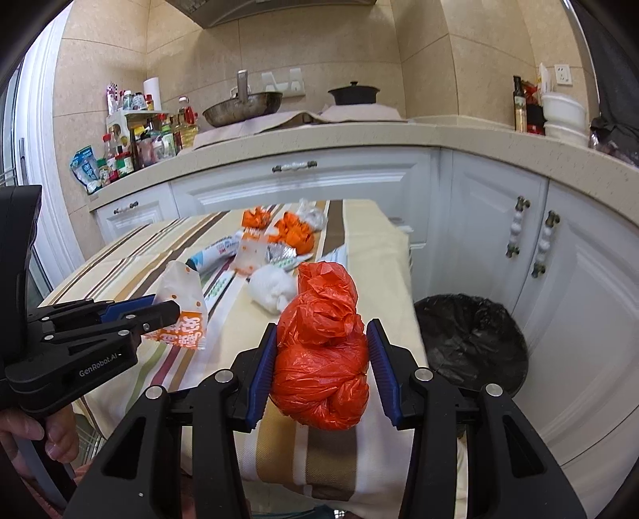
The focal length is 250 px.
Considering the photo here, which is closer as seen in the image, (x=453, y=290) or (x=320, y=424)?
(x=320, y=424)

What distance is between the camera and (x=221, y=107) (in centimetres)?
65.6

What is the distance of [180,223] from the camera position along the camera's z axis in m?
0.567

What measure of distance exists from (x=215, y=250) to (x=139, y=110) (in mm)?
964

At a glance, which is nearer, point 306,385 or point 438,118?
point 306,385

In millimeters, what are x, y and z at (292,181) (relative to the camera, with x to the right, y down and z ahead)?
(-82, -237, 637)

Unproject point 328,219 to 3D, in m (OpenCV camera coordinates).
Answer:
(0.011, -0.088, 0.440)

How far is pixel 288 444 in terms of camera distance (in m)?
0.121

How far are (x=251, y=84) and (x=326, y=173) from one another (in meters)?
0.752

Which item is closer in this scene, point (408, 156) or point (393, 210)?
point (408, 156)

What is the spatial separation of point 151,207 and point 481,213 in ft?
3.036

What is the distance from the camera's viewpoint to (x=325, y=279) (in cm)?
11.4

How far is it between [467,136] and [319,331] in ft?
1.813

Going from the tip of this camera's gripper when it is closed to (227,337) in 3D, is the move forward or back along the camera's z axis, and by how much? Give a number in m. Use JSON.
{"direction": "forward", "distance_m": 0.078}

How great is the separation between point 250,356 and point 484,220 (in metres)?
0.558

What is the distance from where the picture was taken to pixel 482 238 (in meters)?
0.477

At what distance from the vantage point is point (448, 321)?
0.464 metres

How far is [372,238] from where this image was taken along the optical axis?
353 mm

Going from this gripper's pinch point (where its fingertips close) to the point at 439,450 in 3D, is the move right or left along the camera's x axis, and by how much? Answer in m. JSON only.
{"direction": "right", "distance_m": 0.028}

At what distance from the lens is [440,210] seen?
673 millimetres

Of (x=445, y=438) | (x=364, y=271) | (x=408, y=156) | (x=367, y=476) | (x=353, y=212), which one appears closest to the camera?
(x=445, y=438)

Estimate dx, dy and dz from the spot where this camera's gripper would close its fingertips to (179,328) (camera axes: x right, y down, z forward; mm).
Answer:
(-112, 10, 33)

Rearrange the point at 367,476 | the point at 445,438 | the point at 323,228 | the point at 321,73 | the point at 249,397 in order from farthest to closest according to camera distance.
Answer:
the point at 321,73 → the point at 323,228 → the point at 367,476 → the point at 249,397 → the point at 445,438

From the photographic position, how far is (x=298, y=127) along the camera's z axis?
0.544m

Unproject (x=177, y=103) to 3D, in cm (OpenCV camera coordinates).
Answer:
(-74.9, -85.3, 88.4)

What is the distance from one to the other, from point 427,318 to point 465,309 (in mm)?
99

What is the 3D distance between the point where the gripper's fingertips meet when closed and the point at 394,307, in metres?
0.113
